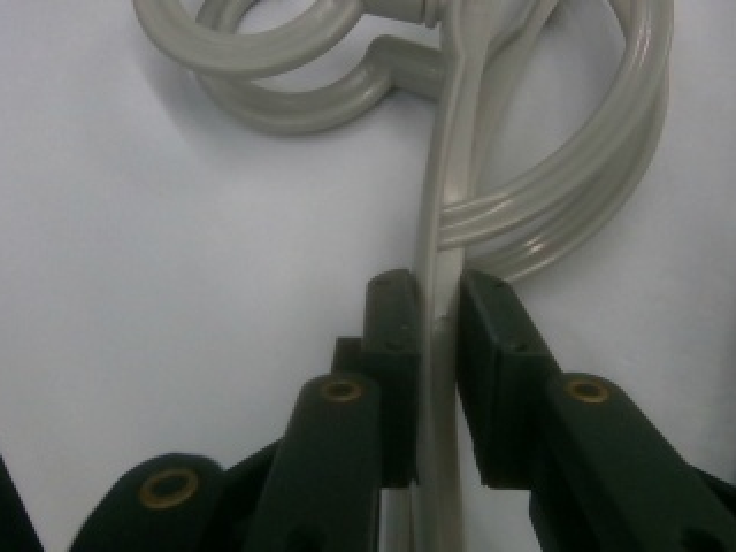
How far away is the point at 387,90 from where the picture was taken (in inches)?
5.56

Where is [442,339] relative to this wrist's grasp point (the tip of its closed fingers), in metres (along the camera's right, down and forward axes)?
(0.001, 0.005, -0.019)

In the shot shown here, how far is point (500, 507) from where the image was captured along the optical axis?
9.8cm

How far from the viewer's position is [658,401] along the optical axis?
120mm

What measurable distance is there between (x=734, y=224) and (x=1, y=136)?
0.680 ft

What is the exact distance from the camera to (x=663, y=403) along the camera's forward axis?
4.72 inches

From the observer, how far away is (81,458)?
124 mm

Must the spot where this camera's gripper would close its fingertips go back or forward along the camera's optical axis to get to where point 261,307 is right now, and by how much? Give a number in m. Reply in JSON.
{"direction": "forward", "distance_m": 0.020}

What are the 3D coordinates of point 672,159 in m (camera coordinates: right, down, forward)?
(0.086, -0.033, 0.137)

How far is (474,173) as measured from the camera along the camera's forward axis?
0.340 ft

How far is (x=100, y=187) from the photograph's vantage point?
0.466 ft

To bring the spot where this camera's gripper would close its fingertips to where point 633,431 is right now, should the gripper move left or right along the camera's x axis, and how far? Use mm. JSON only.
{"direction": "right", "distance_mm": 18}

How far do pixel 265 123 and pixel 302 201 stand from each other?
0.080 feet

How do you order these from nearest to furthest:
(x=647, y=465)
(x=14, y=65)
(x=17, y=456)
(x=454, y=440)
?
(x=647, y=465)
(x=454, y=440)
(x=17, y=456)
(x=14, y=65)

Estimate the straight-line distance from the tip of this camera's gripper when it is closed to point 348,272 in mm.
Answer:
29

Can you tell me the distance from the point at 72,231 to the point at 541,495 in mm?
133

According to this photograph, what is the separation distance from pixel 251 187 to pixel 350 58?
0.05 m

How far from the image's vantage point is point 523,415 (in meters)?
0.07

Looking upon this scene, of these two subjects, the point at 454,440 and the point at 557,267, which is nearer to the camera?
the point at 454,440

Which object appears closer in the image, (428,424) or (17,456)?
(428,424)

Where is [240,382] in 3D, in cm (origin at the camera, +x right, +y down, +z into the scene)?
(-3.2, 2.7, 12.7)

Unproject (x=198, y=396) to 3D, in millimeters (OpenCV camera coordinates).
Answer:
(-42, 30, 126)

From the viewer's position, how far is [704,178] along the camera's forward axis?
5.31 inches

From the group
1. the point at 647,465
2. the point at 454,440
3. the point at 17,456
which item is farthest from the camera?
the point at 17,456

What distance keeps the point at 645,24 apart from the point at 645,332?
0.242 feet

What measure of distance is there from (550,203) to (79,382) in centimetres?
12.0

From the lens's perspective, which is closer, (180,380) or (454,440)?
(454,440)
